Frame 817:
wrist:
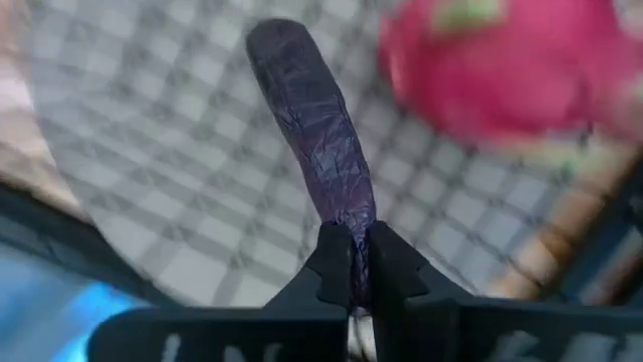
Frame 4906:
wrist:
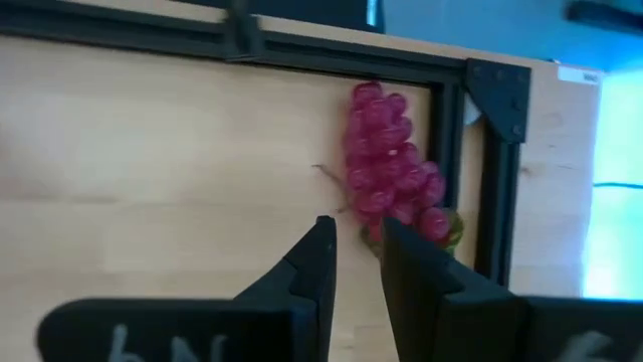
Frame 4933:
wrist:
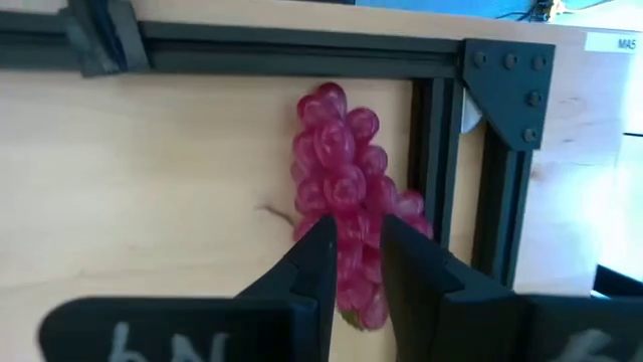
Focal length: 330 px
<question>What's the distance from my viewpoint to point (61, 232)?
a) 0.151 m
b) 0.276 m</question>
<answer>a</answer>
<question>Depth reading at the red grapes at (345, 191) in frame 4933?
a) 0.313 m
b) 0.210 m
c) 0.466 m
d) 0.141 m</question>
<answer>d</answer>
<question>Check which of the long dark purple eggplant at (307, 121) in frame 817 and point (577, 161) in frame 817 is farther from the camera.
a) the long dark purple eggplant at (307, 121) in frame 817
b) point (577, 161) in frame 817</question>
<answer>b</answer>
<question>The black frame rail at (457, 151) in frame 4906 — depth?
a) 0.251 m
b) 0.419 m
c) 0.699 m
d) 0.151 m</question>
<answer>a</answer>
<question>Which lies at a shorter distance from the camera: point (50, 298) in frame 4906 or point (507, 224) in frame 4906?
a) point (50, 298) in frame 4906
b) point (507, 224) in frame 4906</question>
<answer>a</answer>
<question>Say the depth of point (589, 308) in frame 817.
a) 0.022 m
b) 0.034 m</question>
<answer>b</answer>
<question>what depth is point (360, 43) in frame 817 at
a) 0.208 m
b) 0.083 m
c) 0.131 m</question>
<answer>a</answer>
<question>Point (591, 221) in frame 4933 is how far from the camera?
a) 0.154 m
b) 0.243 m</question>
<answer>b</answer>
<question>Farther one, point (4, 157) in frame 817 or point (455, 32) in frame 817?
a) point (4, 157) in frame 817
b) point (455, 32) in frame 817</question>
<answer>a</answer>
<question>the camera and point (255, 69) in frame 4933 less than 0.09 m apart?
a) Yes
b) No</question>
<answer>b</answer>
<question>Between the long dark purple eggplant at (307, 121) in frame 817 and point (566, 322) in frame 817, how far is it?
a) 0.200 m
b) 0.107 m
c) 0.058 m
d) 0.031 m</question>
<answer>b</answer>
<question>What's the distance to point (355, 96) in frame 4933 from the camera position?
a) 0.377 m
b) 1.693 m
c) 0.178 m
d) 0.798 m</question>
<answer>c</answer>
